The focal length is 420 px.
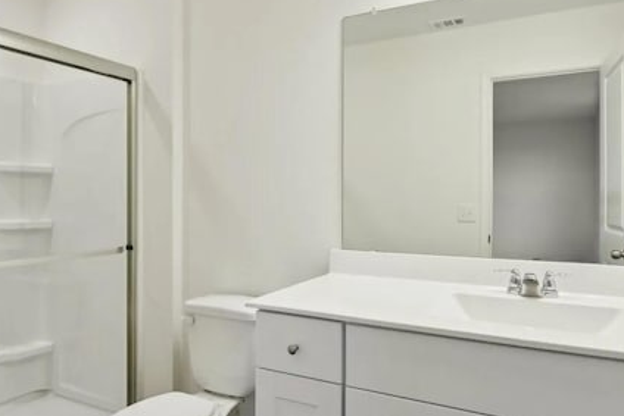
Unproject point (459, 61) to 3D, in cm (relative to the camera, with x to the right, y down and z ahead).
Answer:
(55, -54, 150)

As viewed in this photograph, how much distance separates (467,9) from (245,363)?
1.59 m

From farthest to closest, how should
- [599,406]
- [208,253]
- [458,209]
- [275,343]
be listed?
[208,253], [458,209], [275,343], [599,406]

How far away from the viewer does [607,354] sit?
0.82m

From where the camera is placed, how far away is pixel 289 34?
1844 mm

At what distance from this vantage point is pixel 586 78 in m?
1.28

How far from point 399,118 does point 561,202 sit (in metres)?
0.66

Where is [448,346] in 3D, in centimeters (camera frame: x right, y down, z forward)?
(33, 34, 100)

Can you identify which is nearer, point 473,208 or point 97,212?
point 473,208

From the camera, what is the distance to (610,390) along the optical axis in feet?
2.69

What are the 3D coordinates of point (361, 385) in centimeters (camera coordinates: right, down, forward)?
(14, 47, 112)

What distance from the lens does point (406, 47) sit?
160 cm

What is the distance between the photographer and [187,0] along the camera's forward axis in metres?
2.13

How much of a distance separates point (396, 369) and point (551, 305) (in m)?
0.53

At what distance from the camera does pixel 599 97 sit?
4.16 ft

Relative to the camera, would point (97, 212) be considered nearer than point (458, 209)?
No

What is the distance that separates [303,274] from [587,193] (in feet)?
3.69

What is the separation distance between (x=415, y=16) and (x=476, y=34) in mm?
244

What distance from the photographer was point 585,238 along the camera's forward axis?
1.30 m

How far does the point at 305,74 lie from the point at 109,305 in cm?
153

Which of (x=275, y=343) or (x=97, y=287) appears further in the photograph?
(x=97, y=287)

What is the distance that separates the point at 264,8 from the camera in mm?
1901

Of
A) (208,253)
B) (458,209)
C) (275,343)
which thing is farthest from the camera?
(208,253)
